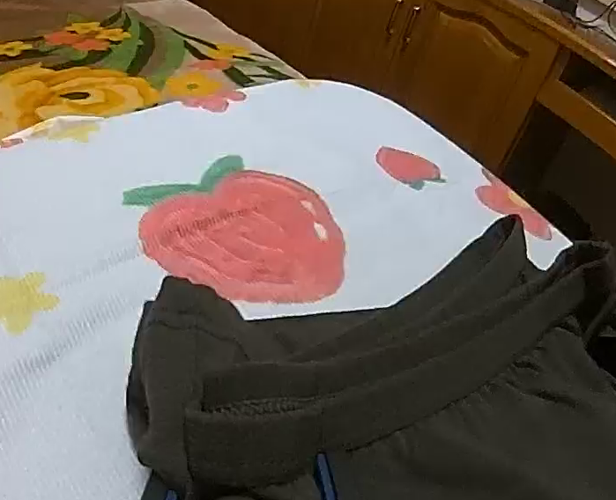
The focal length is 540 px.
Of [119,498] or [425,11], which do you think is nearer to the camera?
[119,498]

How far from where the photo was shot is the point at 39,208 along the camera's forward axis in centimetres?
17.3

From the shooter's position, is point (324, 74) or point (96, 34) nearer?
point (96, 34)

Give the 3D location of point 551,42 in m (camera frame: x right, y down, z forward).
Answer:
(0.517, -0.454, 1.019)

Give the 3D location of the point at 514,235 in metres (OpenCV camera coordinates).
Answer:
(0.082, -0.008, 0.207)

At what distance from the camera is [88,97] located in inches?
29.28

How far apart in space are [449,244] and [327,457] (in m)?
0.137

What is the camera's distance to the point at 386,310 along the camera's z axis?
167mm

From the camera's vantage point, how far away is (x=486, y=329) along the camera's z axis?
0.158 metres

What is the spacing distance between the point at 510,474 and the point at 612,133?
1.085 metres

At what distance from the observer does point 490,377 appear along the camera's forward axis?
156 millimetres

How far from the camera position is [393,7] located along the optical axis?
1.254 m

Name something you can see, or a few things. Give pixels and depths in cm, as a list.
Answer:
- pants (441, 449): 13.1 cm

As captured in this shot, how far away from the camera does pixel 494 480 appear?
12.8 cm

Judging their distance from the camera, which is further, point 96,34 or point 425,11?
point 425,11

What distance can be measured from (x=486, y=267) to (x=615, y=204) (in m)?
1.342

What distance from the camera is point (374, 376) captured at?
131 mm

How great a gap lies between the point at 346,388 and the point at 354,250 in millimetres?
84
